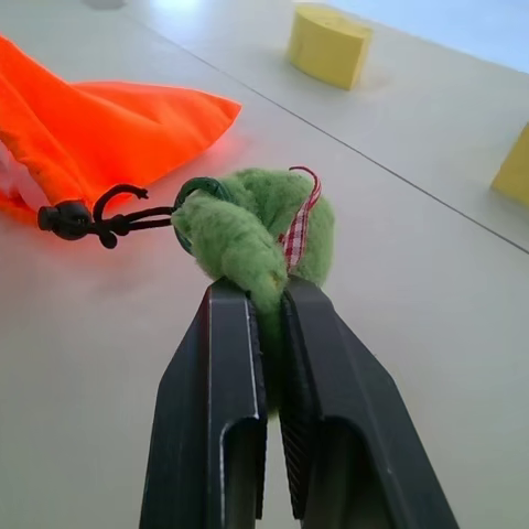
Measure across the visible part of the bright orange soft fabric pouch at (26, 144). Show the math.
Actual span: about 7.5 cm
Opposite edges: (4, 211), (50, 73)
Span in the image = sqrt((50 - 4)^2 + (211 - 73)^2) = 145 px
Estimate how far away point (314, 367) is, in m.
0.064
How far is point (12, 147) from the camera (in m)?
0.192
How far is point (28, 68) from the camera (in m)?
0.216
